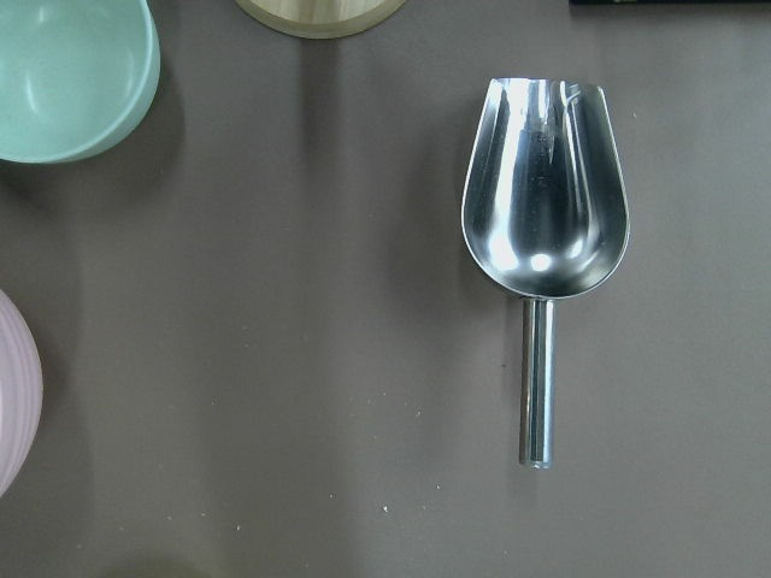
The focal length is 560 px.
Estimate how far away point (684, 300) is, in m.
0.361
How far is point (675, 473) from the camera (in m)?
0.361
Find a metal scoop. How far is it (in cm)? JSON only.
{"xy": [545, 217], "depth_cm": 33.7}
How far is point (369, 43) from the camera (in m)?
0.362
